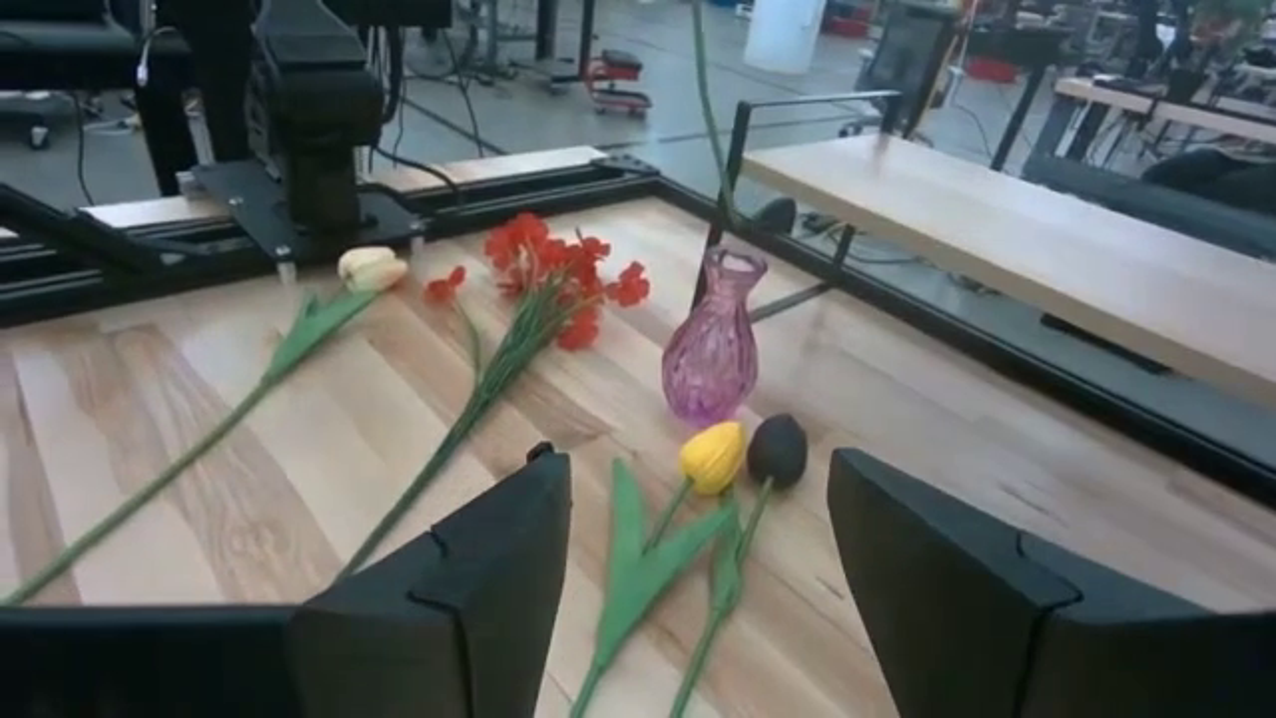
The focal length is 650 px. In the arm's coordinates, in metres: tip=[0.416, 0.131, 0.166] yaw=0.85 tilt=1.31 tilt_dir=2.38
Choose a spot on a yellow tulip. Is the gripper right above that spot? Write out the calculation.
Yellow tulip: at (710, 457)
Spot straight below the gripper: below the picture
Error right in the picture ≈ 0.054 m
Error up in the picture ≈ 0.183 m
Picture right, in the arm's axes = (cos(yaw), sin(yaw)) = (cos(0.85), sin(0.85)) = (0.660, 0.751)
Picture up, in the arm's axes = (-sin(yaw), cos(yaw)) = (-0.751, 0.660)
Move = error right · picture right + error up · picture up = 0.054 · (0.660, 0.751) + 0.183 · (-0.751, 0.660) = (-0.102, 0.161) m
Goal = tip + move = (0.416, 0.131) + (-0.102, 0.161) = (0.314, 0.292) m
Length of the move = √((-0.102)² + 0.161²) = 0.191 m
Lined up (within 0.02 m)? 0.191 ≥ 0.02, so no
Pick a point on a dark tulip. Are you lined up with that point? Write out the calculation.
Dark tulip: at (778, 447)
Spot straight below the gripper: below the picture
Error right in the picture ≈ 0.094 m
Error up in the picture ≈ 0.197 m
Picture right, in the arm's axes = (cos(yaw), sin(yaw)) = (cos(0.85), sin(0.85)) = (0.660, 0.751)
Picture up, in the arm's axes = (-sin(yaw), cos(yaw)) = (-0.751, 0.660)
Move = error right · picture right + error up · picture up = 0.094 · (0.660, 0.751) + 0.197 · (-0.751, 0.660) = (-0.086, 0.201) m
Goal = tip + move = (0.416, 0.131) + (-0.086, 0.201) = (0.330, 0.332) m
Length of the move = √((-0.086)² + 0.201²) = 0.219 m
Lined up (within 0.02 m)? 0.219 ≥ 0.02, so no
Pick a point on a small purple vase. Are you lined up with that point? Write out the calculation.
Small purple vase: at (710, 352)
Spot straight below the gripper: below the picture
Error right in the picture ≈ 0.053 m
Error up in the picture ≈ 0.246 m
Picture right, in the arm's axes = (cos(yaw), sin(yaw)) = (cos(0.85), sin(0.85)) = (0.660, 0.751)
Picture up, in the arm's axes = (-sin(yaw), cos(yaw)) = (-0.751, 0.660)
Move = error right · picture right + error up · picture up = 0.053 · (0.660, 0.751) + 0.246 · (-0.751, 0.660) = (-0.150, 0.202) m
Goal = tip + move = (0.416, 0.131) + (-0.150, 0.202) = (0.266, 0.333) m
Length of the move = √((-0.150)² + 0.202²) = 0.252 m
Lined up (within 0.02 m)? 0.252 ≥ 0.02, so no
